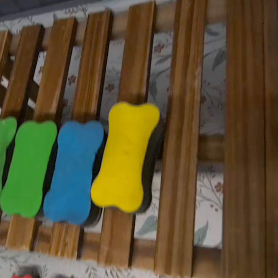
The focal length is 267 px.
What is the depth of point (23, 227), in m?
0.218
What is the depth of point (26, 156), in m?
0.210
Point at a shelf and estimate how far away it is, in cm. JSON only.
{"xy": [248, 147], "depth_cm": 17.3}
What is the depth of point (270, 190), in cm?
16.2
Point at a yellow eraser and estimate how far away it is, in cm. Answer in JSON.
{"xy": [126, 157], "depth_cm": 17.9}
